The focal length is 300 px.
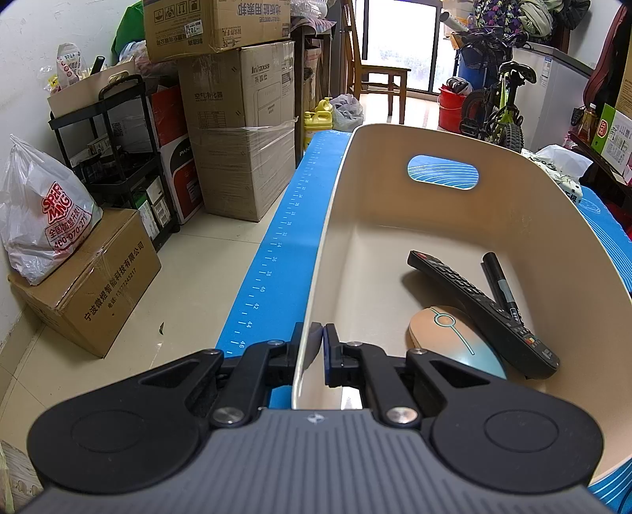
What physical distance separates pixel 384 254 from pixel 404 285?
0.04 m

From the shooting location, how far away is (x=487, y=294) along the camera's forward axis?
0.828ft

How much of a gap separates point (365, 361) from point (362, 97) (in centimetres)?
270.2

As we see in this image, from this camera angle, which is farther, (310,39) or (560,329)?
(310,39)

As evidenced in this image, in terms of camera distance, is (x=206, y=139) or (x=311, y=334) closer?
(x=311, y=334)

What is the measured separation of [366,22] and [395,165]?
2.92 metres

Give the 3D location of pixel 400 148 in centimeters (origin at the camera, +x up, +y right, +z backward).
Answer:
(10.9, 8.2, -26.9)

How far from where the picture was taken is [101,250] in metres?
0.62

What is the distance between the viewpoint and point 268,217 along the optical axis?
1086mm

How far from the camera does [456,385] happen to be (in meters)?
0.07

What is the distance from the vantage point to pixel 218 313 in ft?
2.56

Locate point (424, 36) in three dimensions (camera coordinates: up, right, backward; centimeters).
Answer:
(218.7, 104.5, -215.7)

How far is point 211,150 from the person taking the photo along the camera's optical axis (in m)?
0.89

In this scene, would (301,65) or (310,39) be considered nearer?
(301,65)

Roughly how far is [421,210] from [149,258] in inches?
32.25

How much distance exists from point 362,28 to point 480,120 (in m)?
1.75

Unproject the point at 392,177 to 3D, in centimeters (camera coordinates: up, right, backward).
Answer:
(8.4, 7.7, -28.9)

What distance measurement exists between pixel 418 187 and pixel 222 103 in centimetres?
72.3

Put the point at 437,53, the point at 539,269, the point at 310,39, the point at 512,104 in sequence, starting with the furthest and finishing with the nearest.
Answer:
1. the point at 437,53
2. the point at 310,39
3. the point at 512,104
4. the point at 539,269

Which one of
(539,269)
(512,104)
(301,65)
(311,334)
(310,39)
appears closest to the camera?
(311,334)

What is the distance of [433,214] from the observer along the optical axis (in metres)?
0.30

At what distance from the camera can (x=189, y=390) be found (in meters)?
0.06

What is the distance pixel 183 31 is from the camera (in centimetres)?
53.3
